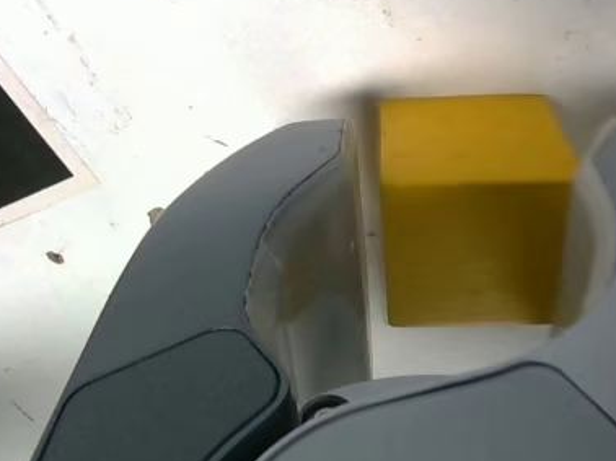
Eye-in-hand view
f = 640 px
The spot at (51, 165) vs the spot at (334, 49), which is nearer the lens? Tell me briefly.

The spot at (334, 49) is the nearer one.

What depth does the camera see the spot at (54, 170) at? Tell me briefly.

7.1 inches from the camera.

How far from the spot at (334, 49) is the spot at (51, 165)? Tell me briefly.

~3.4 inches

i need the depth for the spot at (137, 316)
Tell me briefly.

It's about 3.2 inches away.

